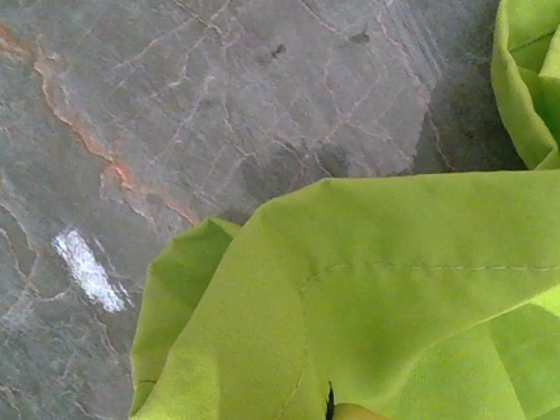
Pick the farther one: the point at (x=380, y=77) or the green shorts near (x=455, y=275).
The point at (x=380, y=77) is further away.

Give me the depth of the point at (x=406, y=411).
Estimated at 13.4 cm.

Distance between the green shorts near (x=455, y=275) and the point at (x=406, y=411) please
That's roughly 4.5 cm.

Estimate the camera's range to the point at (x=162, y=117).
Approximately 15.1 cm.

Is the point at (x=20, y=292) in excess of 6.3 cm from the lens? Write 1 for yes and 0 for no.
1

